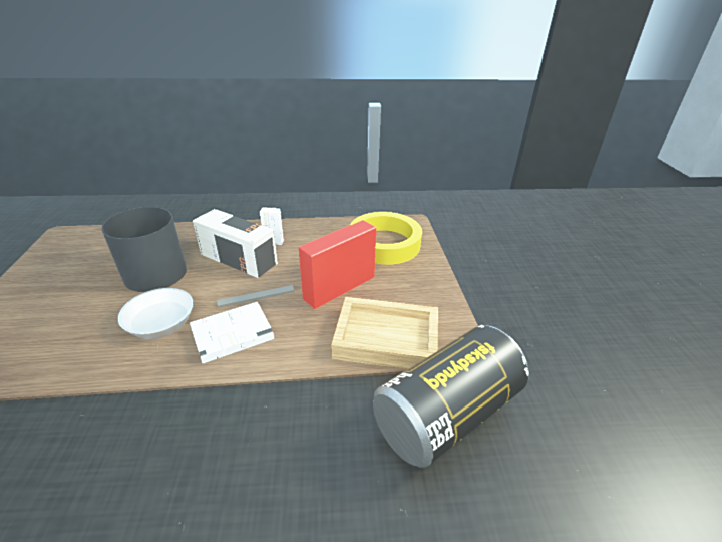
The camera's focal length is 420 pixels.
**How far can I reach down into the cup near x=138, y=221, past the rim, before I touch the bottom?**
6.7 cm

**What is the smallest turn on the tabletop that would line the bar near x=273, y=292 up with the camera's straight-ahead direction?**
69 deg

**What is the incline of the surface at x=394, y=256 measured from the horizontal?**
90 deg

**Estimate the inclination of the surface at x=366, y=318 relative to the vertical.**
90 deg

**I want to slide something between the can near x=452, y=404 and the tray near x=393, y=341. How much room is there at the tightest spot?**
0.8 cm

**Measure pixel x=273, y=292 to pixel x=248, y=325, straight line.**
6.7 cm

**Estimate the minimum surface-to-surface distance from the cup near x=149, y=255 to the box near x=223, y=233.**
2.4 cm

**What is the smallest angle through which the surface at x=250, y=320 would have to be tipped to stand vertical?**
90 deg

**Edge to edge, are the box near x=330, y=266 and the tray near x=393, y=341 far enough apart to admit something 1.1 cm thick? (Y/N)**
Y

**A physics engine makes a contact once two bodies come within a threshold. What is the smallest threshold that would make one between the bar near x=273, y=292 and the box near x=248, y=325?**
1.7 cm

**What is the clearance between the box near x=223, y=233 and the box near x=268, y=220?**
2.8 cm

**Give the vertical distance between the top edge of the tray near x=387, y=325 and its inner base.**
1.2 cm

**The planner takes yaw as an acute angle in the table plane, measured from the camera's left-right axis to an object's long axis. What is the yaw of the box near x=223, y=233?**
30 deg

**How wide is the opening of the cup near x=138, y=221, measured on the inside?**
7.2 cm

